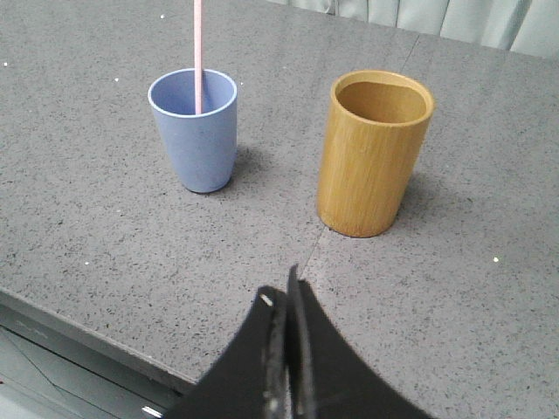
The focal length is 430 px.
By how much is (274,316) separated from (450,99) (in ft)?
1.828

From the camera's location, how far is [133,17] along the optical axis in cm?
72.6

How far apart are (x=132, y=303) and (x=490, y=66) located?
587mm

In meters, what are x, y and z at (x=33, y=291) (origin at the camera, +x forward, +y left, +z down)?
(0.360, 0.202, 0.076)

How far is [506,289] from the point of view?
0.373 metres

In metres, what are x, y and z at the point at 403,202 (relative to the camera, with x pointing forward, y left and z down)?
(0.442, -0.131, 0.003)

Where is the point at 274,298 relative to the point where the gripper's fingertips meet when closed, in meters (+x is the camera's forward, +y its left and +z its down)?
(-0.013, 0.003, -0.008)

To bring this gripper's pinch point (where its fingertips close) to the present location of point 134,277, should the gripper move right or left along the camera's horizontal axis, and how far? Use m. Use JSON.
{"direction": "left", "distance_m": 0.126}

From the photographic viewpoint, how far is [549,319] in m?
0.354

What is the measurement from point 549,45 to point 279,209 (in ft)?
1.700

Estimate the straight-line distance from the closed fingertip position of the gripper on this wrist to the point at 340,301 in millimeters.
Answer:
254

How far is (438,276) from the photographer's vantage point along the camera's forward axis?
1.248ft

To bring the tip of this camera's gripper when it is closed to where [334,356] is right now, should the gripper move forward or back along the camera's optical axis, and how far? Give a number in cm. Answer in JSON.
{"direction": "back", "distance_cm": 3.8}

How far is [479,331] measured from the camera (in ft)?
1.131

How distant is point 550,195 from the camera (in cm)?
45.4

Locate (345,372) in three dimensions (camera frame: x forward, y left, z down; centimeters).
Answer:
(7.3, -1.2, 2.9)

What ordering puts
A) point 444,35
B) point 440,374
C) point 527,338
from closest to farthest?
point 440,374
point 527,338
point 444,35

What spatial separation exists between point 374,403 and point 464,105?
574 mm

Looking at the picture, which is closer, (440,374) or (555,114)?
(440,374)

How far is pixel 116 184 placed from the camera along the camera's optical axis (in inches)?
17.75

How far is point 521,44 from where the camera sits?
2.181 ft

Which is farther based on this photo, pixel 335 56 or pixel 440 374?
pixel 335 56

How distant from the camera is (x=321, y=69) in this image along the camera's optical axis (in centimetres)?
62.3

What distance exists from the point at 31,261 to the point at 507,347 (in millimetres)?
401

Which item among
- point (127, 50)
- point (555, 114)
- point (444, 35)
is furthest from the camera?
point (444, 35)

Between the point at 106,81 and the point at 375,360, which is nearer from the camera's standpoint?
the point at 375,360

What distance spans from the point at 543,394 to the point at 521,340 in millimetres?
42
